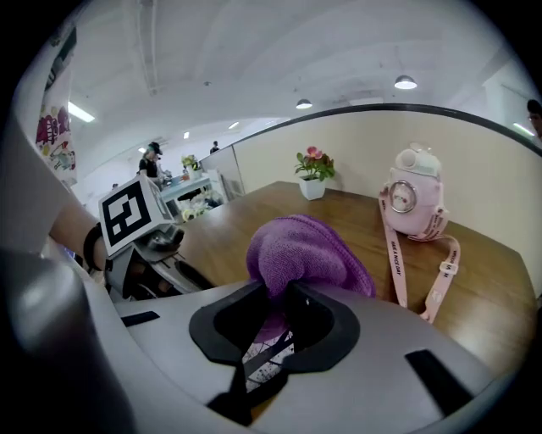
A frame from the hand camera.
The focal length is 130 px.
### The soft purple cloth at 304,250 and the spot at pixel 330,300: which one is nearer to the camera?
the spot at pixel 330,300

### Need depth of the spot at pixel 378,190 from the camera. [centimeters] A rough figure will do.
32 centimeters

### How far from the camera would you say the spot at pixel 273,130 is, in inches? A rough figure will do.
21 inches

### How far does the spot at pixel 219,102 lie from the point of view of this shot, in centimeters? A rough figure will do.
351 centimeters

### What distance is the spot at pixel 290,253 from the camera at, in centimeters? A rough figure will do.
10 centimeters

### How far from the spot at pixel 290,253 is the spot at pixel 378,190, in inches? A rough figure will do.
15 inches

